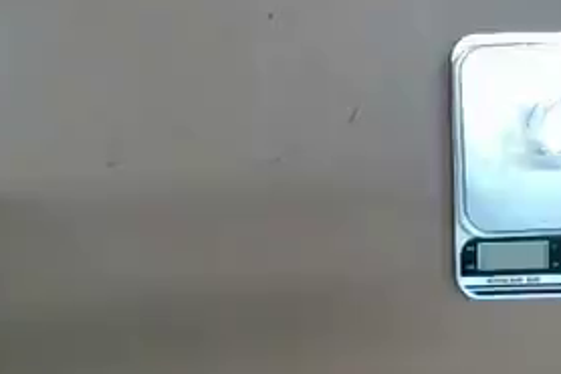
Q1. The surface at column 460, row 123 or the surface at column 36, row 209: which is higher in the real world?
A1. The surface at column 460, row 123.

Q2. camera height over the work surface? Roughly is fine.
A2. 61 centimeters.

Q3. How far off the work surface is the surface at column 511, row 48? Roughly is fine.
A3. 3 centimeters.

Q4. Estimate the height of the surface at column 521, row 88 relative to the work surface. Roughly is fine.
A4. 3 centimeters.

